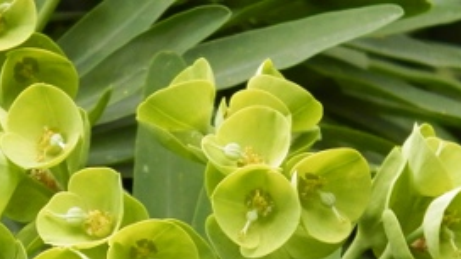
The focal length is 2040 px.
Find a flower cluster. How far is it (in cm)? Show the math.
Location: (263, 171)
Endpoints: (182, 71), (329, 253)
Span in the image = √((329 - 182)² + (253 - 71)²) = 234 px
Actual span ≈ 4.6 cm
Distance = focal length × actual span / span in the image = 2040 × 4.6 / 234 = 40.1 cm
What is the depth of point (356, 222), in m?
0.414
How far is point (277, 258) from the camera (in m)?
0.408
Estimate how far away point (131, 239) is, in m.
0.386
